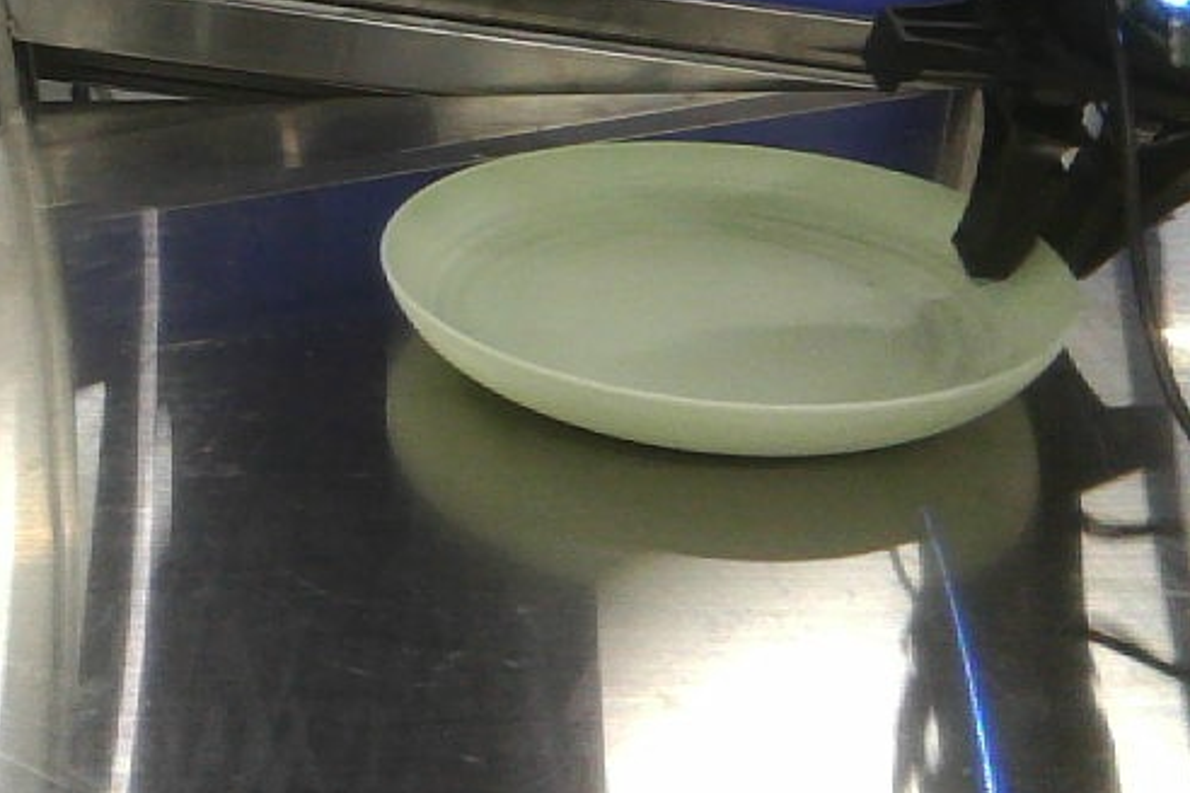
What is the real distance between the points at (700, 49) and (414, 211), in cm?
35.8
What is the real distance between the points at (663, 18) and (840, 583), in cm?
47.8
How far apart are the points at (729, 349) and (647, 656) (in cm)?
14.4
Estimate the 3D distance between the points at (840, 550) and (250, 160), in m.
0.48
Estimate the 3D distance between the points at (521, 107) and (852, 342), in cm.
35.0
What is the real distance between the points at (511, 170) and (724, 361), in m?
0.15
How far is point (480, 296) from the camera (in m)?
0.43
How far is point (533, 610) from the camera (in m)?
0.28
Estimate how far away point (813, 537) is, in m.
0.33
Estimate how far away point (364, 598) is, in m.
0.29
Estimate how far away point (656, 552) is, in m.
0.33
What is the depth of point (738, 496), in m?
0.34
